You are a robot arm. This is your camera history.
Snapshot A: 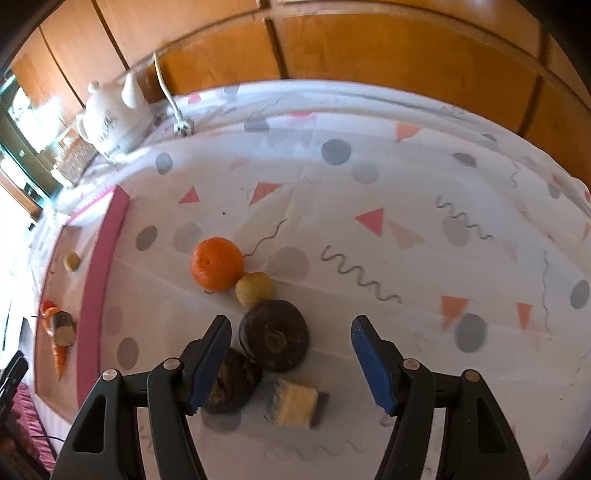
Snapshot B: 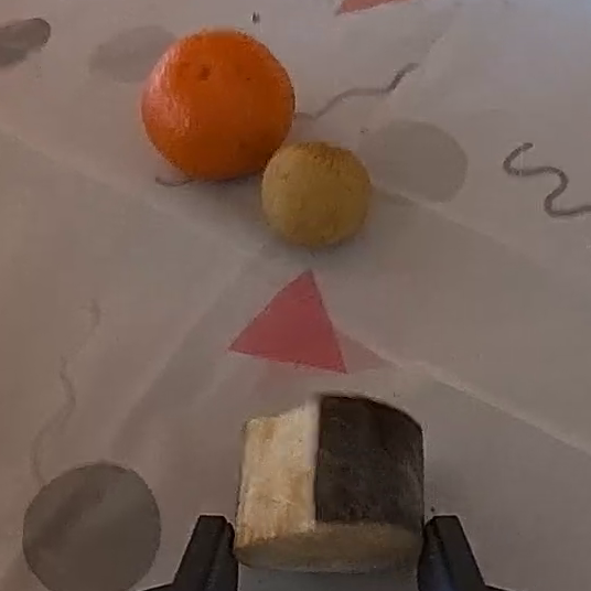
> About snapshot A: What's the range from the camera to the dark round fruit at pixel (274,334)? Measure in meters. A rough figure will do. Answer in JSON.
{"value_m": 0.13}
